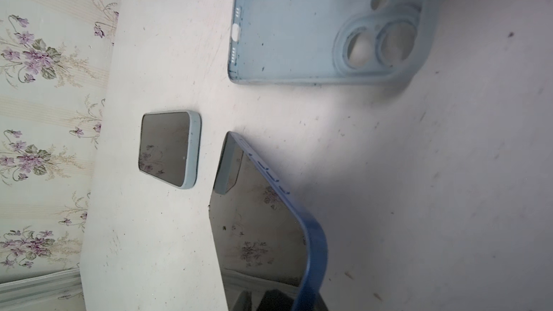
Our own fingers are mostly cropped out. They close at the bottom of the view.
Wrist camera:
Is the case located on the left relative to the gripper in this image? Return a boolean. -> false
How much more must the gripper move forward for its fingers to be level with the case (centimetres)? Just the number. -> 11.7
